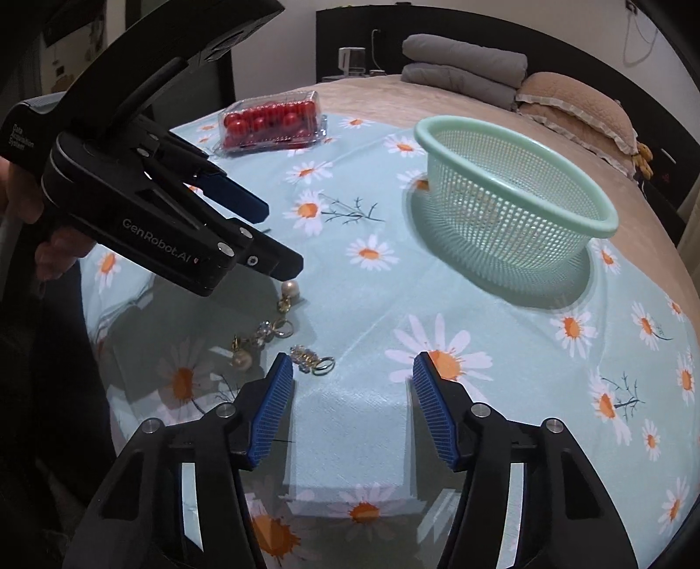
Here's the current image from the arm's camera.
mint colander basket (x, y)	516,205
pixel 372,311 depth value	16.7 centimeters
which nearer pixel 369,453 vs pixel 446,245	pixel 369,453
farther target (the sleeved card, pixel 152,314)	not visible
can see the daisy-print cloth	yes
